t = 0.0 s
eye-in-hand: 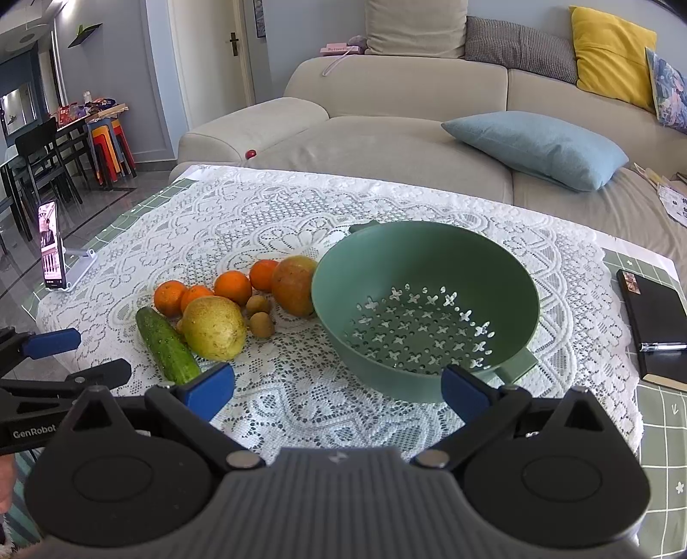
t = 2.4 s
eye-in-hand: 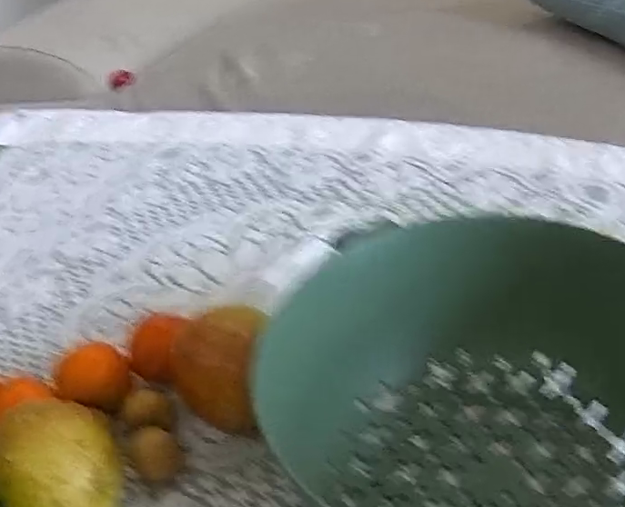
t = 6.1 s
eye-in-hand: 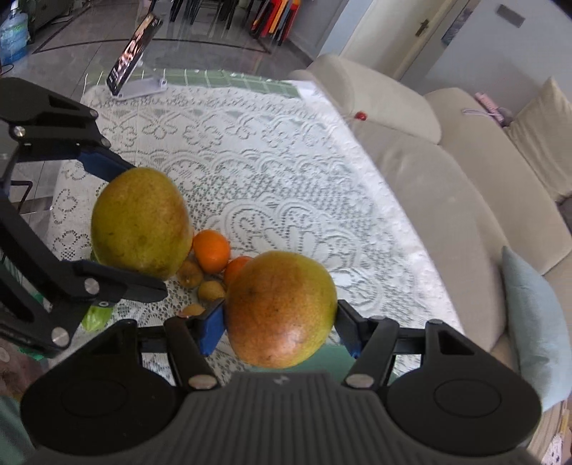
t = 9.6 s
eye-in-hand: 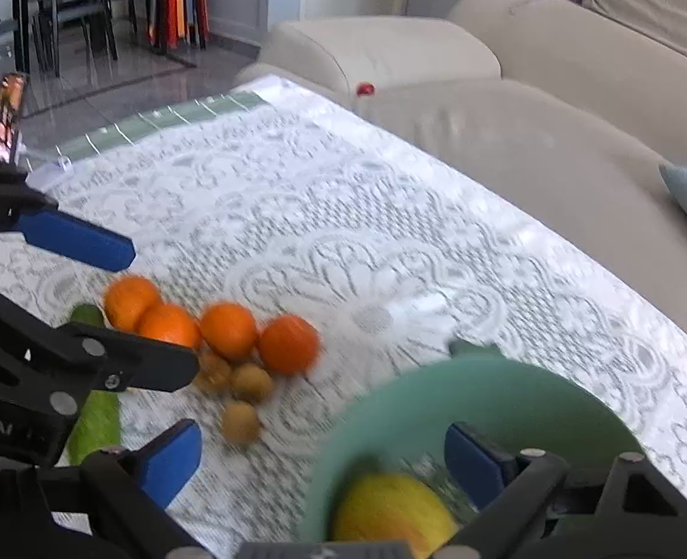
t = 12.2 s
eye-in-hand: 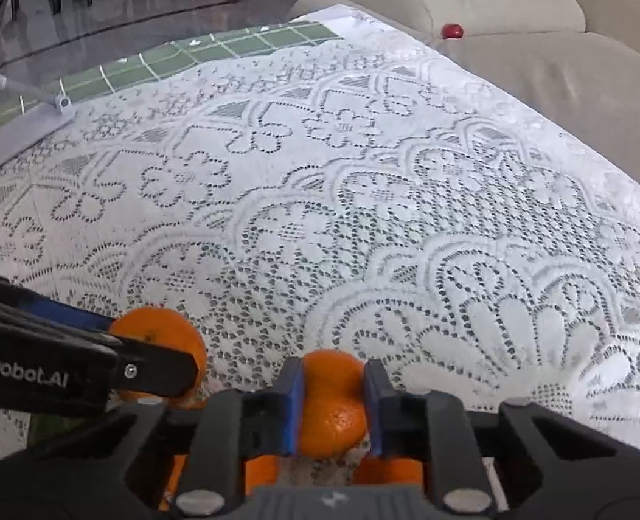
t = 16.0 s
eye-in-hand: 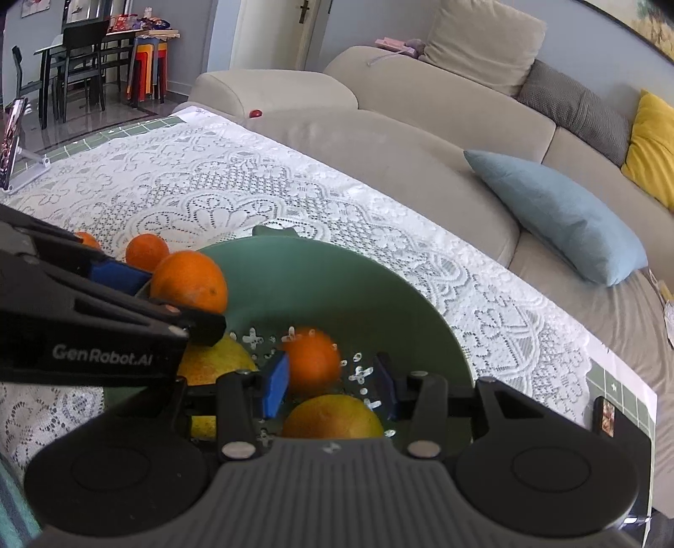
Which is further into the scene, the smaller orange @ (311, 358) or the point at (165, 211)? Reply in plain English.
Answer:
I'd go with the point at (165, 211).
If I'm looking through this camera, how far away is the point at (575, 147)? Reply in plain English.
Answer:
Approximately 79.2 cm.
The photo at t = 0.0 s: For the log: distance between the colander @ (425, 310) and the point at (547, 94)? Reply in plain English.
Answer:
That's roughly 116.2 cm.
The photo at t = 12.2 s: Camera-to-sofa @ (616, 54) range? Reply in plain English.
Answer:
Approximately 65.4 cm.
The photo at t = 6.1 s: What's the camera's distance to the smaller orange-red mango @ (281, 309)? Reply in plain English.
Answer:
Its depth is about 11.1 cm.
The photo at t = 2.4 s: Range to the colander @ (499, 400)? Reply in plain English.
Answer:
That's 33.7 cm.
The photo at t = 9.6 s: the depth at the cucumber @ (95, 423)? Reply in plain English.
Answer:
Around 23.4 cm.
